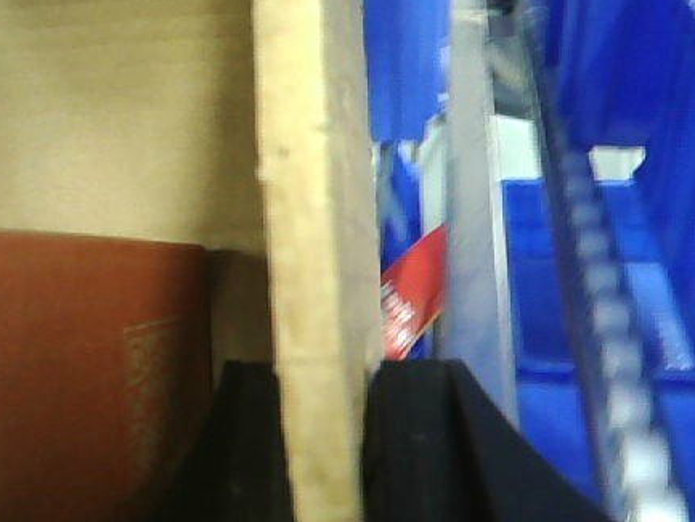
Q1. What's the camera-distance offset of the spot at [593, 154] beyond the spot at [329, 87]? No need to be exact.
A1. Approximately 22 inches

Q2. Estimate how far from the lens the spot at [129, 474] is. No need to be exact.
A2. Approximately 6 inches

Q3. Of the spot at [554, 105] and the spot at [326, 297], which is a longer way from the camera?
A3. The spot at [554, 105]

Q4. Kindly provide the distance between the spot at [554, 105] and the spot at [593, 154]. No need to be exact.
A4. Approximately 2 inches

